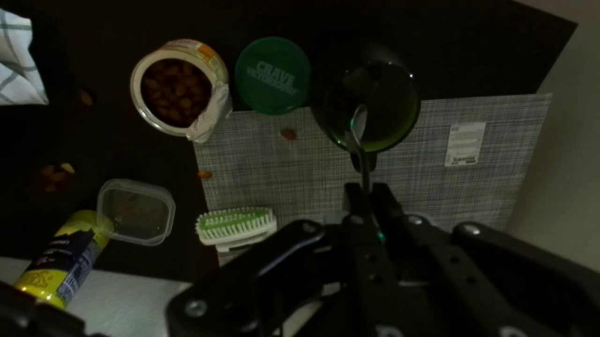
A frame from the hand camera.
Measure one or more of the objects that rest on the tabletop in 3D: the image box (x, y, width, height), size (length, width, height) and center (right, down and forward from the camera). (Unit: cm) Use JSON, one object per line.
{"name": "clear plastic container", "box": [97, 179, 78, 67], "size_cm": [9.2, 8.8, 3.0], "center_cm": [-20.9, 5.2, 45.0]}

